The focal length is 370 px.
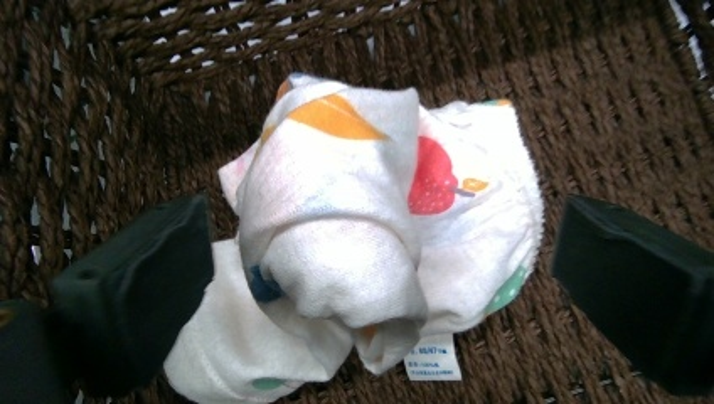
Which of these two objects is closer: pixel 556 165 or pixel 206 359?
pixel 206 359

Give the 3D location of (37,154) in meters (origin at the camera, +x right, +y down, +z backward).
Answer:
(-0.089, -0.013, -0.101)

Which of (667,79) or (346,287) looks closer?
(346,287)

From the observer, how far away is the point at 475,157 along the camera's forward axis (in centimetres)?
13.7

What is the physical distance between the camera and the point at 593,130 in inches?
6.54

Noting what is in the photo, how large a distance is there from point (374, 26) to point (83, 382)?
0.18 meters

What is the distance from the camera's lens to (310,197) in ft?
0.28

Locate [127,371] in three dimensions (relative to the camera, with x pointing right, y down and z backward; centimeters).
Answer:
(-4.0, 2.9, -6.2)

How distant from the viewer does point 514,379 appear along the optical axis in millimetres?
148

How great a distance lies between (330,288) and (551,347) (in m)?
0.12

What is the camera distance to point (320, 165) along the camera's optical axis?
0.09 meters

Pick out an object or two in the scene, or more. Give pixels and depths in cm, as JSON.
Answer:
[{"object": "crumpled cloth", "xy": [371, 244], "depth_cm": 8.5}]

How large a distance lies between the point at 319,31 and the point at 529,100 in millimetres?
104

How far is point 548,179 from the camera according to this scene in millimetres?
163

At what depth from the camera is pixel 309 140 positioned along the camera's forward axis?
92mm

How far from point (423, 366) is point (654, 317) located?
9.2 centimetres

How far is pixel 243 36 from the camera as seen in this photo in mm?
161
